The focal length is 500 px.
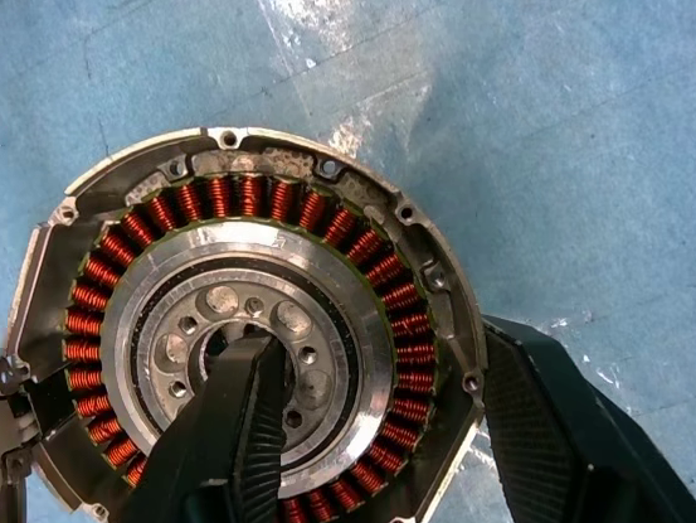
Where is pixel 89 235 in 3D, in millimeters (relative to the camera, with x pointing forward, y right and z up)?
(108, -57, 6)

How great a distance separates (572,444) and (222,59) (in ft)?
0.348

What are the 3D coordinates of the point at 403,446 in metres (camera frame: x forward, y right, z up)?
(0.104, 0.012, -0.039)

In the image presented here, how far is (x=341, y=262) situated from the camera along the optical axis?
0.101 metres

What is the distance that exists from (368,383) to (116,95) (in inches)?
3.61

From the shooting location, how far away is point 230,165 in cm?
10.4

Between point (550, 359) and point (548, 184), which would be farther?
point (548, 184)

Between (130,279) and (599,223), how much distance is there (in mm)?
104

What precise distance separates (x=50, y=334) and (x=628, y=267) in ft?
0.425

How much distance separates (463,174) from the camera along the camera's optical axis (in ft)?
0.379

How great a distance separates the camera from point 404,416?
0.341 feet

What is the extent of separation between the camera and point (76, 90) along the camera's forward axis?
4.82 inches

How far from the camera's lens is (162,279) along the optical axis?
0.100m

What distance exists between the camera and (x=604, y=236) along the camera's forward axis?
0.379 ft

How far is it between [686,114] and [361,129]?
0.229ft

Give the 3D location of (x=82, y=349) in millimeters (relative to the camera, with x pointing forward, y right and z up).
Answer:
(106, -58, -19)

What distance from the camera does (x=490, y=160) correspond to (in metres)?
0.115

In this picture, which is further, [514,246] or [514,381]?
[514,246]

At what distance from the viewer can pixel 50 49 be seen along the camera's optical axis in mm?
122

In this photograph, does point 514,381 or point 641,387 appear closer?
point 514,381

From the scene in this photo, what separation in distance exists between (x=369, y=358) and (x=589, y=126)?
70 millimetres
